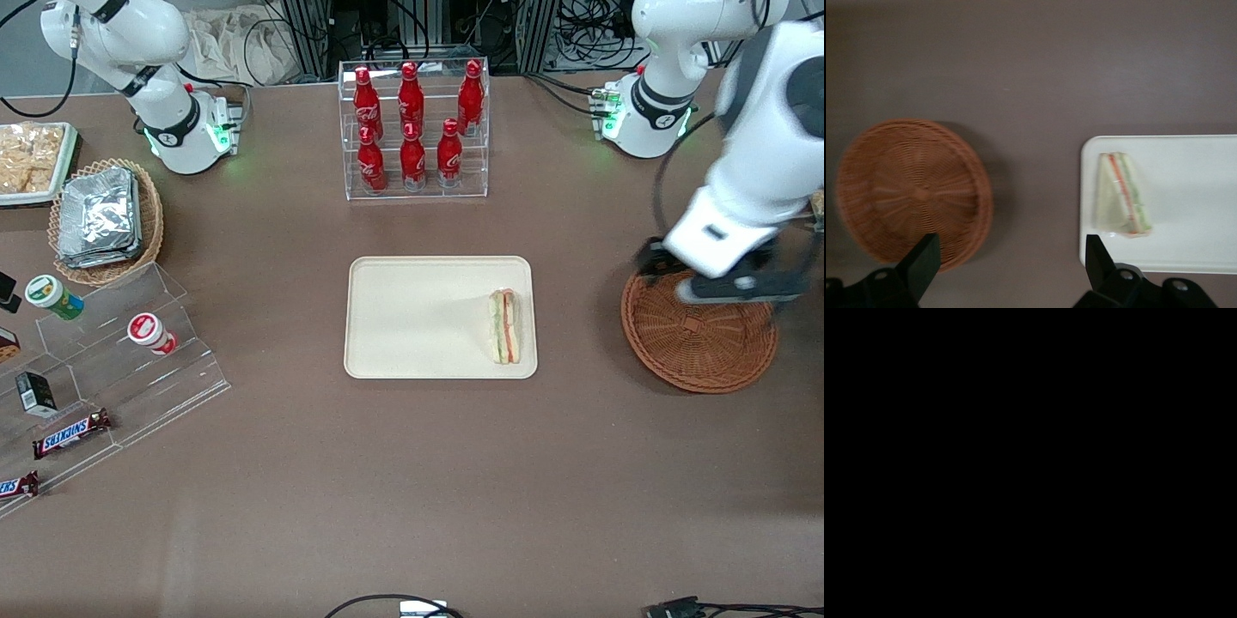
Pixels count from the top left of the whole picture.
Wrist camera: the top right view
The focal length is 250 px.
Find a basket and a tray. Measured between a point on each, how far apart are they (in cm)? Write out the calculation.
Basket: pixel (910, 192), depth ≈ 48.7 cm
Tray: pixel (1198, 192), depth ≈ 45.5 cm
Difference in the image plane ≈ 54.6 cm
Depth difference = 48.7 − 45.5 = 3.2 cm
Total distance = √(difference in the image plane² + depth difference²) = √(54.6² + 3.2²) = 54.7 cm
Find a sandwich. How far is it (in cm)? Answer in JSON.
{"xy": [1122, 196], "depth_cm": 40.3}
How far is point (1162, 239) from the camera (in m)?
0.474
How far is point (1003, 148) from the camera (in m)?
0.471
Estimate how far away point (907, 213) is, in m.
0.495
